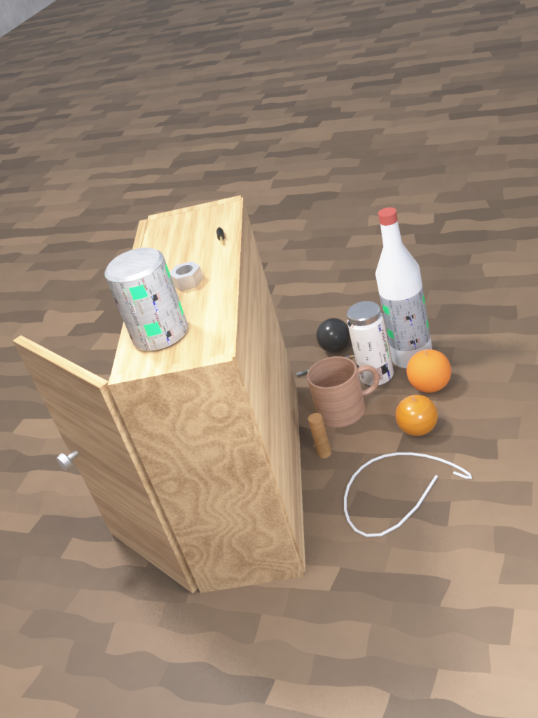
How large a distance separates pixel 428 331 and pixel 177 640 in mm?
693

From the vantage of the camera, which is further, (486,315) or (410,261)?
(486,315)

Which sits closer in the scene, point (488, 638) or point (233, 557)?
point (488, 638)

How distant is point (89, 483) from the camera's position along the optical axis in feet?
4.327

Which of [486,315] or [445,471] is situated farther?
[486,315]

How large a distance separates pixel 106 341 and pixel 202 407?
0.881m

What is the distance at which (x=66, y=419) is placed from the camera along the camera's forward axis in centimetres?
120.7

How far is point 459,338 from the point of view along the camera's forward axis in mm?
1597

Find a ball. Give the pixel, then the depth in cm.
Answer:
[333,335], 160.8 cm

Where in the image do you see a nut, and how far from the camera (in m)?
(186,275), 1.159 m

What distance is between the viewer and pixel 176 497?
1.146 metres

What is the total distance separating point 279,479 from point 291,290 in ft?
2.527

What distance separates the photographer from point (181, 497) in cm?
114.6

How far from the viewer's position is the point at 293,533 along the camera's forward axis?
3.939 feet

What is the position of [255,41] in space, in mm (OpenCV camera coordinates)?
(-54, -1262, 3422)

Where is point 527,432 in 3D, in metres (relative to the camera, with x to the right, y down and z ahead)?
(0.411, 0.116, 1.365)

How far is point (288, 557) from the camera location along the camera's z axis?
47.91 inches

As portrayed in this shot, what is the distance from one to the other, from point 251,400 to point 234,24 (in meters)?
3.015

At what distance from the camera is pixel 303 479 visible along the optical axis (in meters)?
1.399
